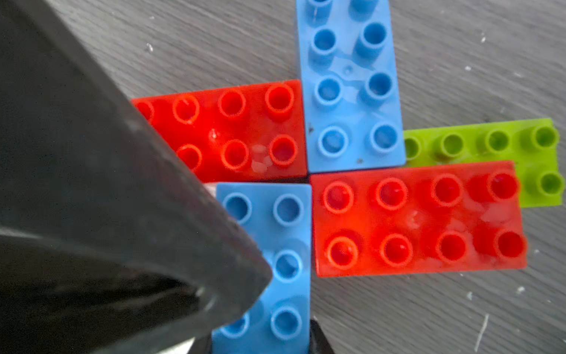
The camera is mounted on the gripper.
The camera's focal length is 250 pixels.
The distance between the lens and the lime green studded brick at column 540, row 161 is 8.8 cm.
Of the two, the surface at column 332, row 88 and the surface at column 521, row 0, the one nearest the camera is the surface at column 332, row 88.
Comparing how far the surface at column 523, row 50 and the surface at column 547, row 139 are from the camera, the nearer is the surface at column 547, row 139.
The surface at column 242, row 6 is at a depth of 13.3 cm.
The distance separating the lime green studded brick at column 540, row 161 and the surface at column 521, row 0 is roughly 8.4 cm.
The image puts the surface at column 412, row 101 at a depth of 12.6 cm.
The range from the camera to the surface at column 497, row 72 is 12.5 cm.
